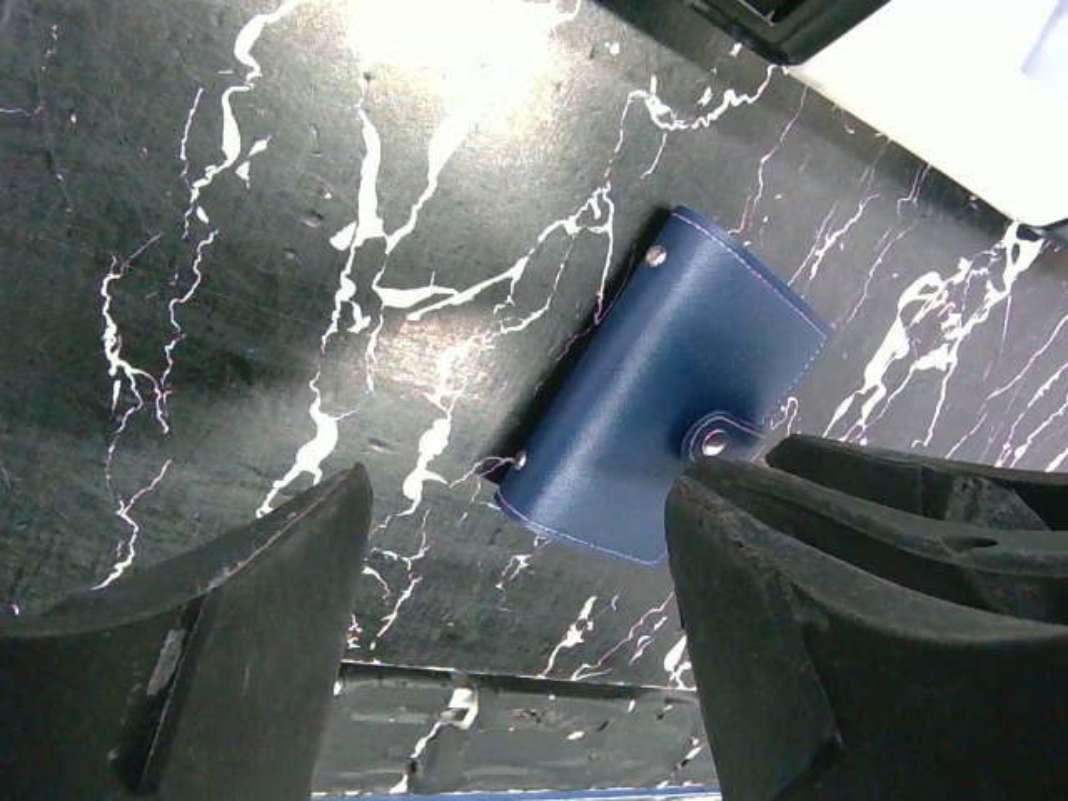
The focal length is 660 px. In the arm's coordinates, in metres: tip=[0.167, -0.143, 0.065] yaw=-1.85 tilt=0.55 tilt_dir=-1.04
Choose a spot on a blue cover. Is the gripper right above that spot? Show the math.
Blue cover: at (706, 341)
Spot straight below the gripper: (447, 391)
Gap right in the picture ≈ 0.074 m
Gap up in the picture ≈ 0.013 m
Picture right, in the arm's axes = (cos(yaw), sin(yaw)) = (cos(-1.85), sin(-1.85)) = (-0.276, -0.961)
Picture up, in the arm's axes = (-sin(yaw), cos(yaw)) = (0.961, -0.276)
Move = gap right × picture right + gap up × picture up = 0.074 × (-0.276, -0.961) + 0.013 × (0.961, -0.276) = (-0.008, -0.075) m
Target = tip + move = (0.167, -0.143) + (-0.008, -0.075) = (0.159, -0.218) m
Distance to move = √((-0.008)² + (-0.075)²) = 0.075 m
Lined up (within 0.02 m)? 0.075 ≥ 0.02, so no
